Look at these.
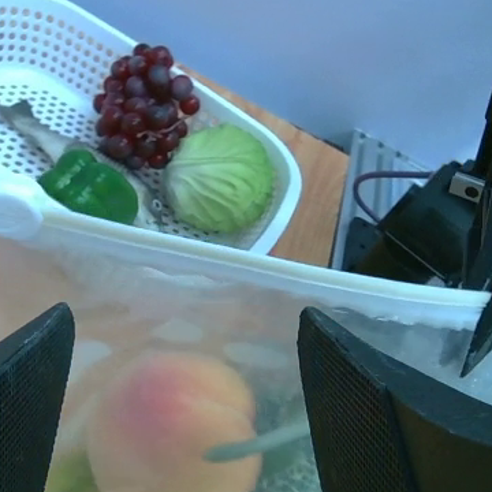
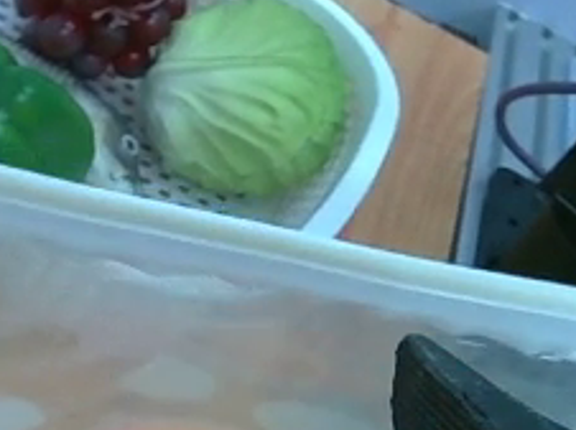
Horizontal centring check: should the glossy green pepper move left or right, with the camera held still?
Right
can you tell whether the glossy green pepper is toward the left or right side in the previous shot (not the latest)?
Left
